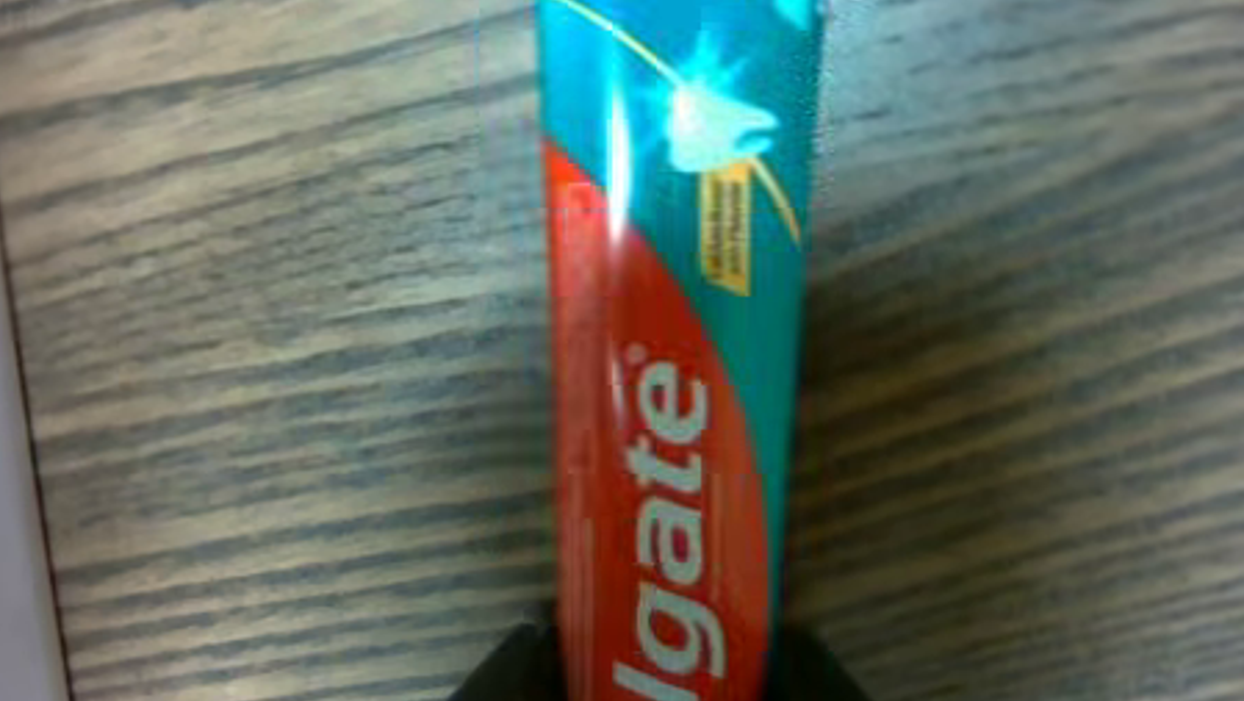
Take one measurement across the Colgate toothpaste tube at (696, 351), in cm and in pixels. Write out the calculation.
Actual size ≈ 2.2 cm
Endpoints: (555, 351), (796, 351)
Size in pixels = 796 - 555 = 241 px
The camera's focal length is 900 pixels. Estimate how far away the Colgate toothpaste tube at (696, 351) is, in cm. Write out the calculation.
Distance from the camera = focal length · actual size / size in pixels = 900 · 2.2 / 241 = 8.2 cm
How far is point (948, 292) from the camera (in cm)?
9.6
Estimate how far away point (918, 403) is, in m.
0.097
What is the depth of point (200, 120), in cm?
10.3
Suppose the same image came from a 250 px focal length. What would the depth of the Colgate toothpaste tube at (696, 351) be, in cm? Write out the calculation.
Distance from the camera = focal length · actual size / size in pixels = 250 · 2.2 / 241 = 2.3 cm
